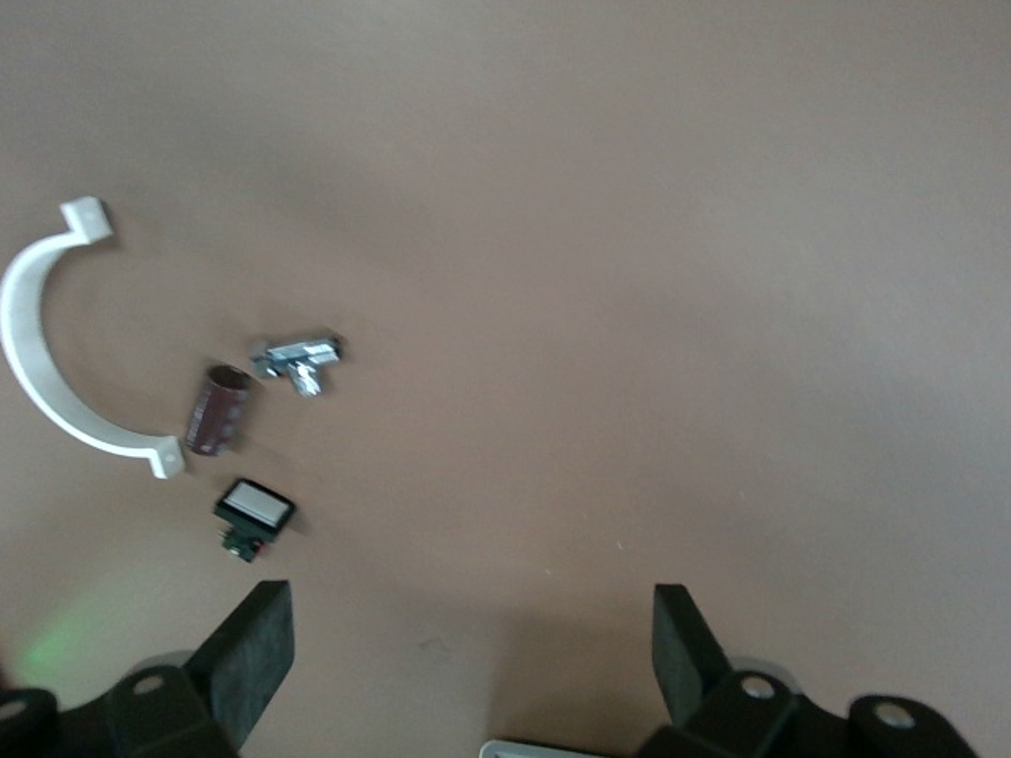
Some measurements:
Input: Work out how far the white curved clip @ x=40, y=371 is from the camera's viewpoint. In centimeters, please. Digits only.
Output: 43.9
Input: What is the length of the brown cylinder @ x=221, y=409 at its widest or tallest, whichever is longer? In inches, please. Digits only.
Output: 2.6
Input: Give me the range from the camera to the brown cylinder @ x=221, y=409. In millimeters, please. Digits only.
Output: 424
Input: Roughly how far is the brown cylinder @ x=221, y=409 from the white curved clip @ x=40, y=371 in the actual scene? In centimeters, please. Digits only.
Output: 14.3
